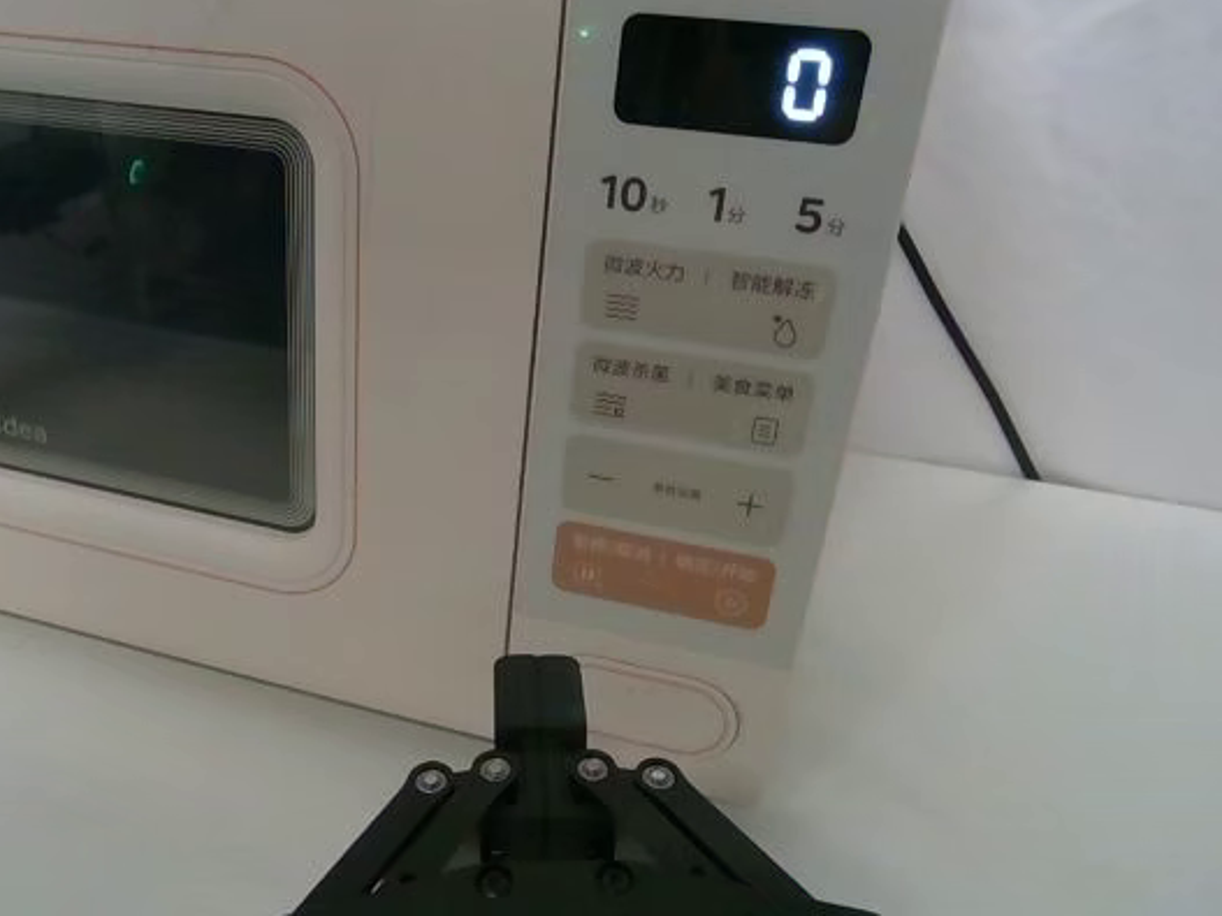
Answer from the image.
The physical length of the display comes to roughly 53 millimetres.
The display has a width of 24 millimetres.
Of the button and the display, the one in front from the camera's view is the display.
